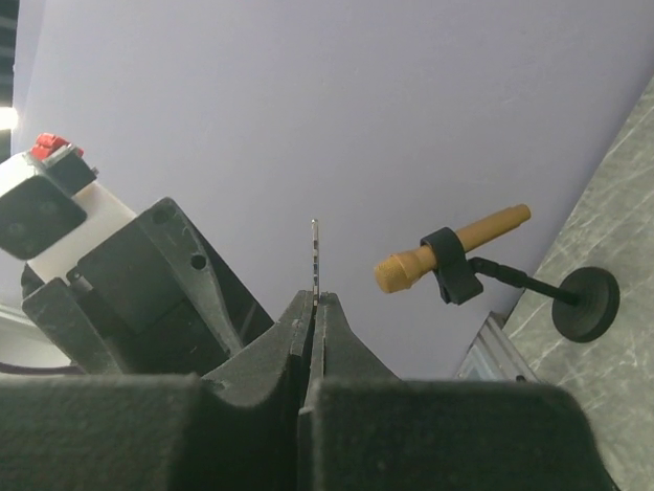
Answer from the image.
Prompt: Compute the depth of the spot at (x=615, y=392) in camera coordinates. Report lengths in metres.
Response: Around 0.543 m.

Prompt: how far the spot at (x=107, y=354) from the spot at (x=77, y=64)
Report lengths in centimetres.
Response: They're about 64.4 cm apart.

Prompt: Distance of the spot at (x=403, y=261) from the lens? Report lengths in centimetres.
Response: It's roughly 57.3 cm from the lens.

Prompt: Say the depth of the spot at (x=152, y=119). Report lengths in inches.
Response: About 28.5 in.

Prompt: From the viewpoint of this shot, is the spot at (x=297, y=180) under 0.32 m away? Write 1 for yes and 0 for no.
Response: 0

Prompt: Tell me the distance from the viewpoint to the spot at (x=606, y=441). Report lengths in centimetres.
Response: Roughly 53.3 cm from the viewpoint.

